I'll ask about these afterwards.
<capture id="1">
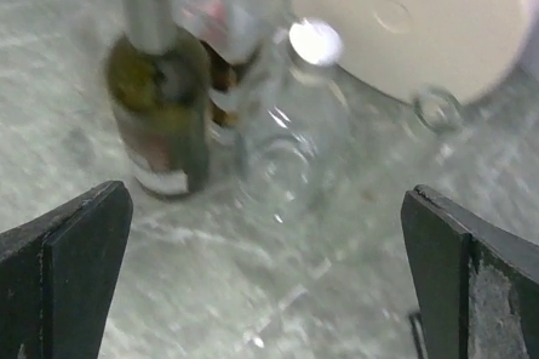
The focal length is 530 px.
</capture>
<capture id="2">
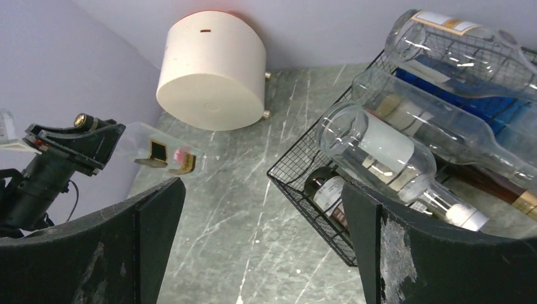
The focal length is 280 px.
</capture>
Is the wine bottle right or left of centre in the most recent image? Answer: Right
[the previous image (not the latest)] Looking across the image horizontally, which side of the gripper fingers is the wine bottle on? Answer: Left
